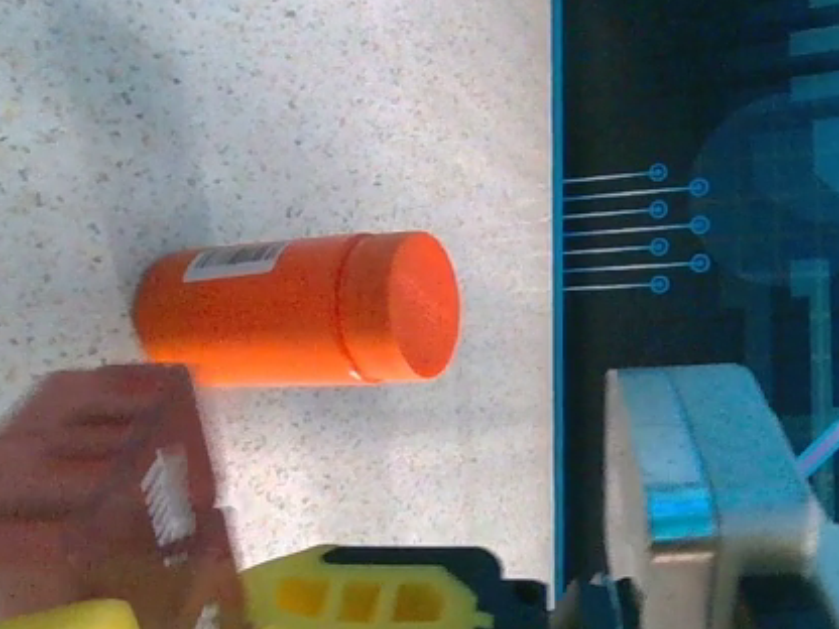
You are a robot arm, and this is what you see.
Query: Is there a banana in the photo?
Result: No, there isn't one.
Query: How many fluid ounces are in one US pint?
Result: There are 16 US fluid ounces in one US pint.
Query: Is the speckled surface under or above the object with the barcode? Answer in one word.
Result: Under
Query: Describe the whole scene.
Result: An orange cylinder with a barcode label lies on its side on a pale speckled surface. To the right is a dark area with a blue edge and a pattern of thin lines ending in small circles. Blurry gripper parts, along with something yellow and black, show along the bottom.
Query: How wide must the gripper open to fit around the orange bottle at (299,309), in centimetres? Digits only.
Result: 5.0
